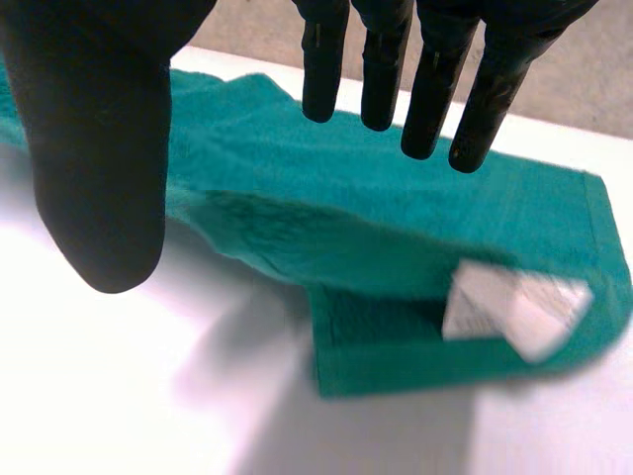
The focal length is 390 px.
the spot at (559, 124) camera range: 591 mm.
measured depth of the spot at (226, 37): 764 mm.
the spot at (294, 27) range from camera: 699 mm.
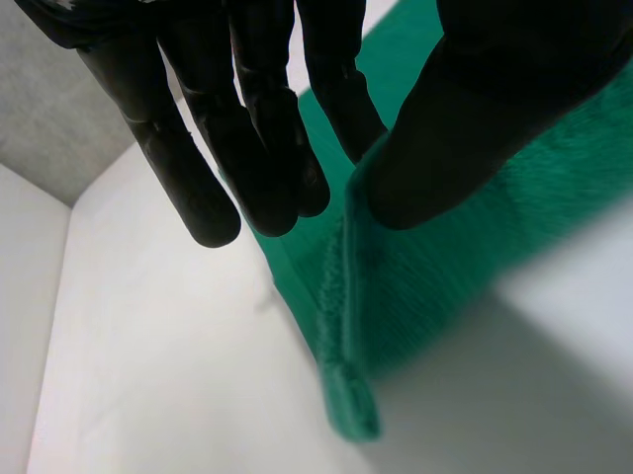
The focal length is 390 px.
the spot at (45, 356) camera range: 431 mm.
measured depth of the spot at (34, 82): 604 mm.
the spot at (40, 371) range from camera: 413 mm.
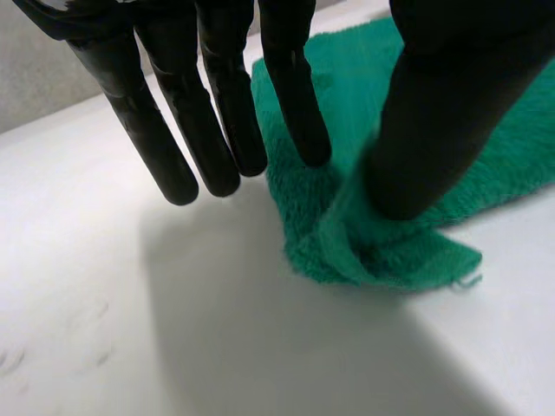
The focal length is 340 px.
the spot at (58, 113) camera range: 554 mm.
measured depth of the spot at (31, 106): 568 mm.
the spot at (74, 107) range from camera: 564 mm.
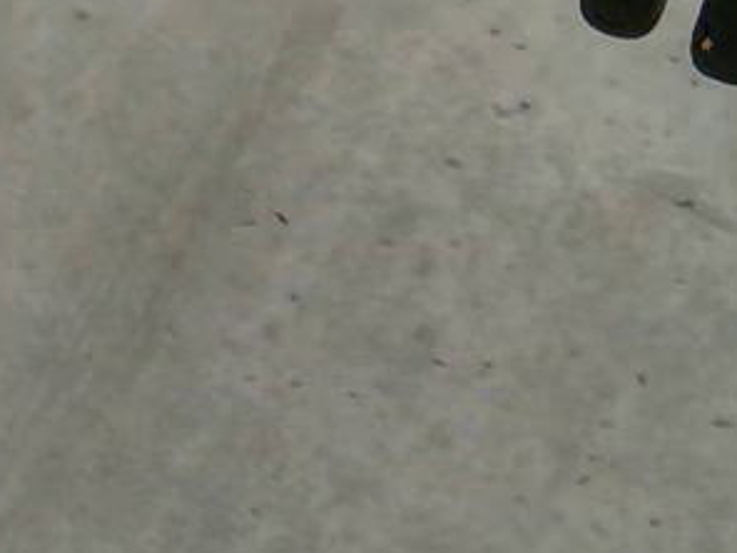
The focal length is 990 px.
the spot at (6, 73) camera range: 719 mm.
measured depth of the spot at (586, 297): 661 mm.
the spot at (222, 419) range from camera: 667 mm.
